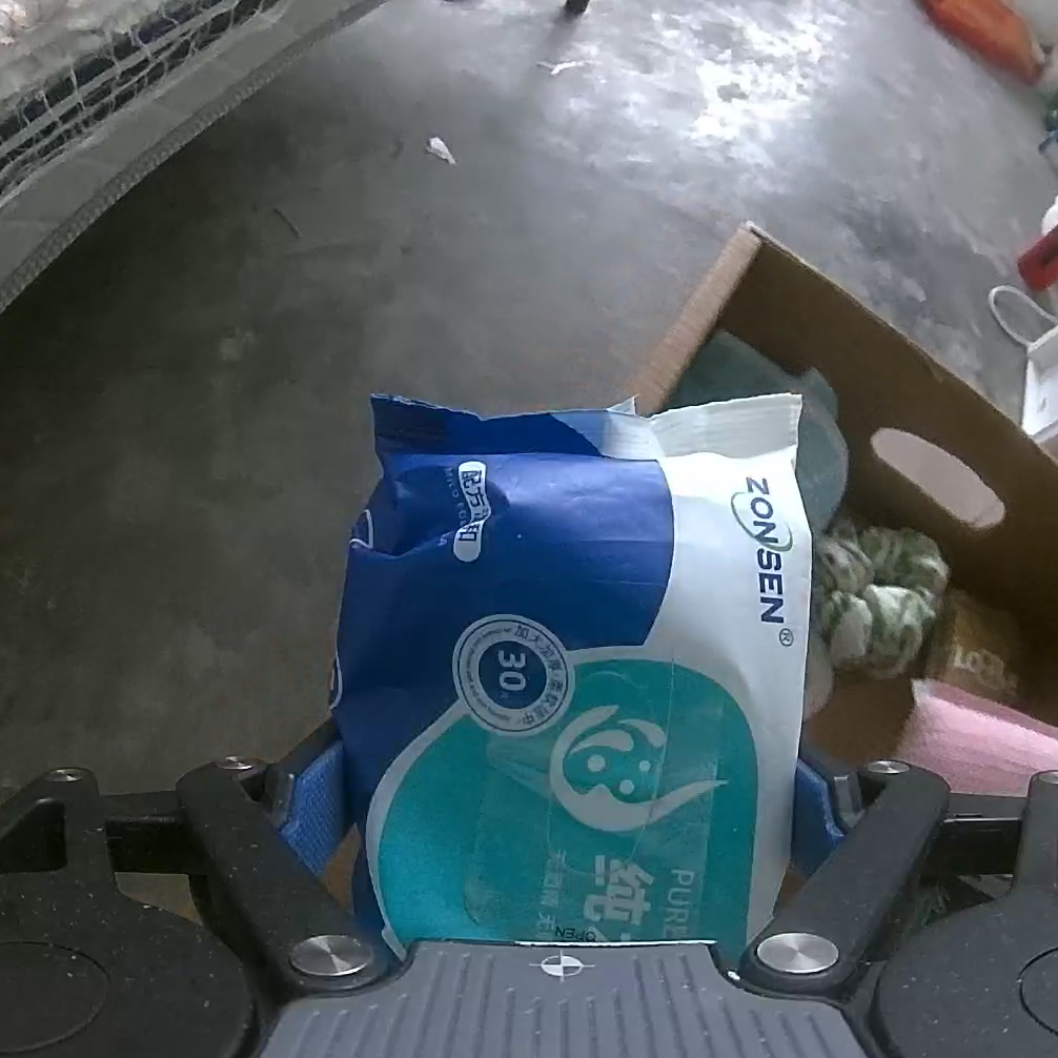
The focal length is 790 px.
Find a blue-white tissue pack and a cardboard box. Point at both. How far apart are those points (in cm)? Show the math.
Blue-white tissue pack: pixel (571, 648), depth: about 11.1 cm
Cardboard box: pixel (1033, 544), depth: about 33.2 cm
Gap in the image plane: about 22.4 cm
Depth gap = 33.2 - 11.1 = 22.1 cm
Total distance = sqrt(gap in the image plane^2 + depth gap^2) = sqrt(22.4^2 + 22.1^2) = 31.5 cm
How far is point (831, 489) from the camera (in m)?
0.318
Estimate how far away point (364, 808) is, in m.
0.111
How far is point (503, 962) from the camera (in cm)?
6.3
